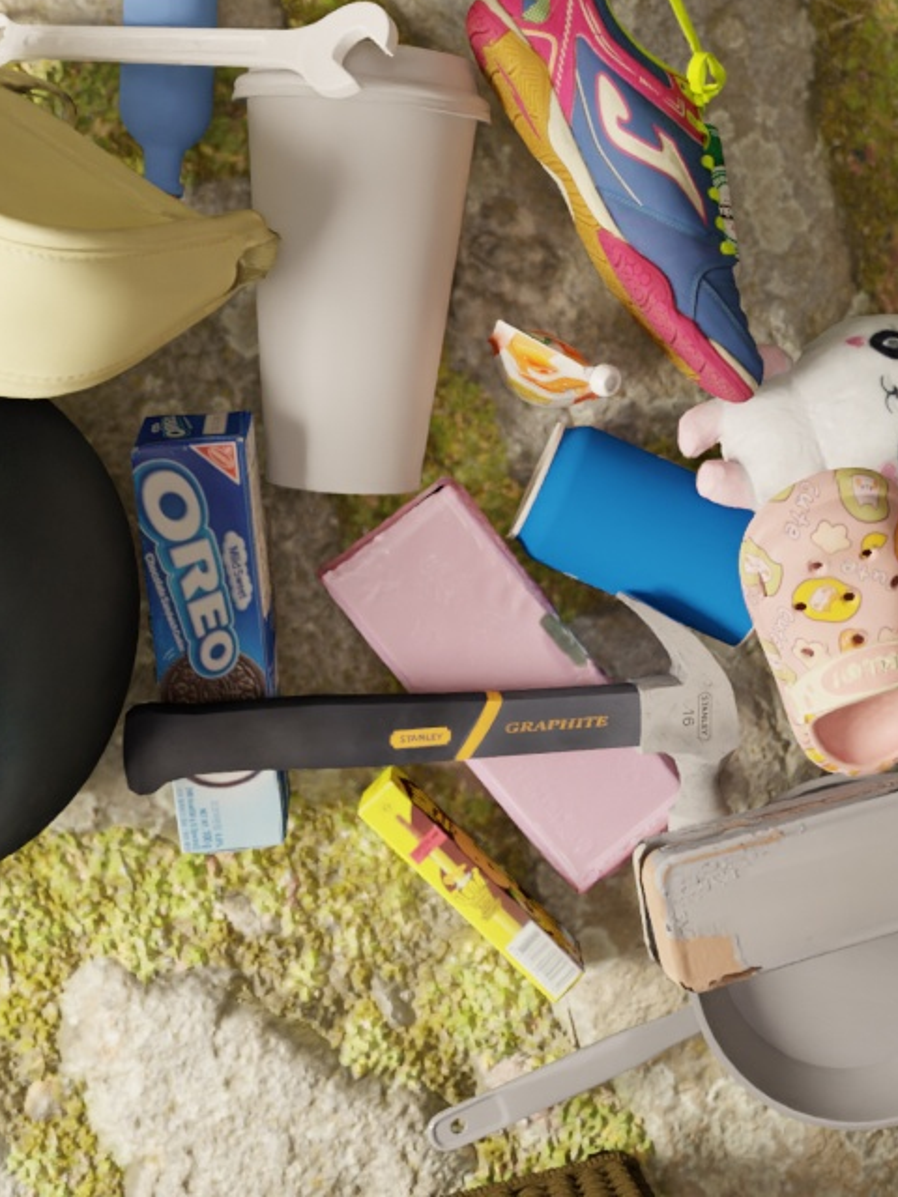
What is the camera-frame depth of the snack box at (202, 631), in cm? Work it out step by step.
Edges: (188, 414), (238, 852)
True span across the line of sight ~ 22.7 cm
Span in the image = sqrt((238 - 188)**2 + (852 - 414)**2) = 441 px
Focal length ~ 1720 px
Depth = focal length * true span / span in the image = 1720 * 22.7 / 441 = 88.5 cm
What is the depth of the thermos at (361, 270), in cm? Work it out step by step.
Edges: (361, 41), (395, 496)
True span across the line of sight ~ 23.7 cm
Span in the image = sqrt((395 - 361)**2 + (496 - 41)**2) = 456 px
Depth = focal length * true span / span in the image = 1720 * 23.7 / 456 = 89.4 cm
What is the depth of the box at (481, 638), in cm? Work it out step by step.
Edges: (376, 527), (632, 851)
True span across the line of sight ~ 22.4 cm
Span in the image = sqrt((632 - 376)**2 + (851 - 527)**2) = 413 px
Depth = focal length * true span / span in the image = 1720 * 22.4 / 413 = 93.3 cm
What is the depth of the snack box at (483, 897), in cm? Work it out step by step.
Edges: (370, 784), (578, 981)
True span across the line of sight ~ 15.5 cm
Span in the image = sqrt((578 - 370)**2 + (981 - 784)**2) = 286 px
Depth = focal length * true span / span in the image = 1720 * 15.5 / 286 = 93.2 cm
